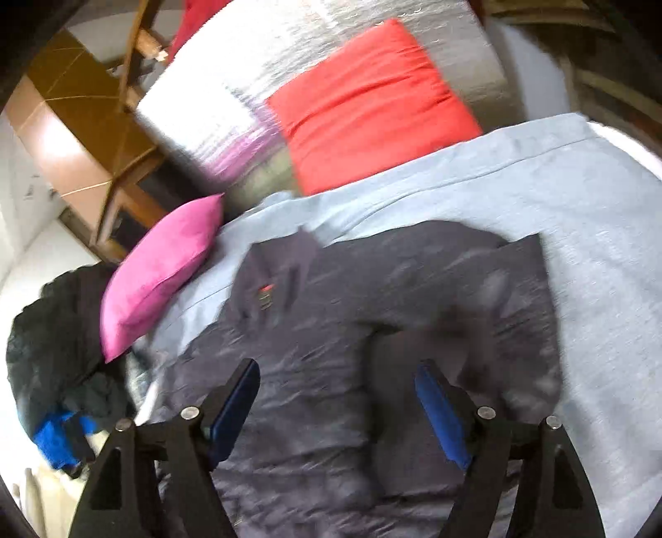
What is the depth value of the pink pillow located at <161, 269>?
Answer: about 35.3cm
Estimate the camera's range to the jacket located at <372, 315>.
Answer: about 19.1cm
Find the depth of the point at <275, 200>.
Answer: about 39.8cm
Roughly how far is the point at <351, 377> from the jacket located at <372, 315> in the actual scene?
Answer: about 5.1cm
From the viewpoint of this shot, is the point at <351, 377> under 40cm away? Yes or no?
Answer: yes
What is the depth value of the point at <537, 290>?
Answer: about 11.0cm
